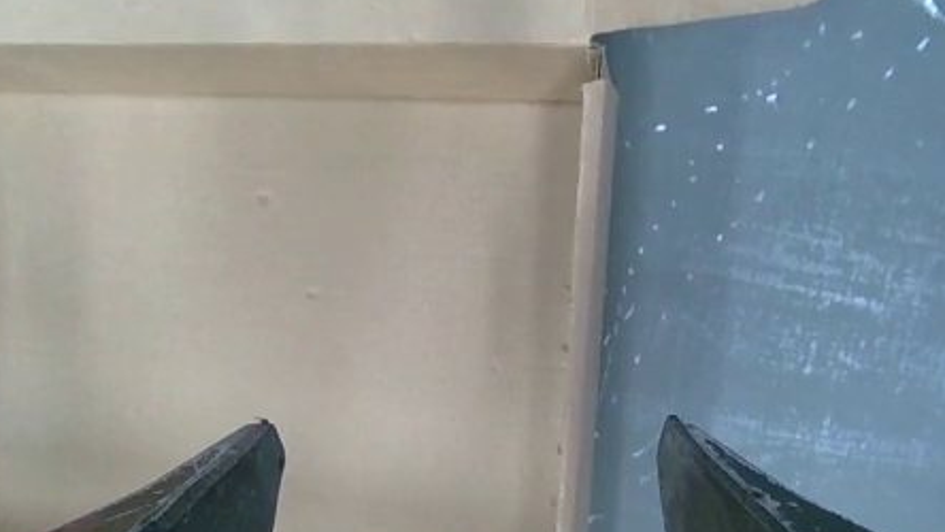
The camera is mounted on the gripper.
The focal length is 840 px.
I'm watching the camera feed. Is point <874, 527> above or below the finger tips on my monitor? below
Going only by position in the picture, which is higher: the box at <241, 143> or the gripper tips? the box at <241, 143>
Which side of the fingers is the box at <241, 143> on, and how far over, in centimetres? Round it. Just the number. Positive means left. 8
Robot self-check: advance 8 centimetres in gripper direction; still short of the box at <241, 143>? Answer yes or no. yes
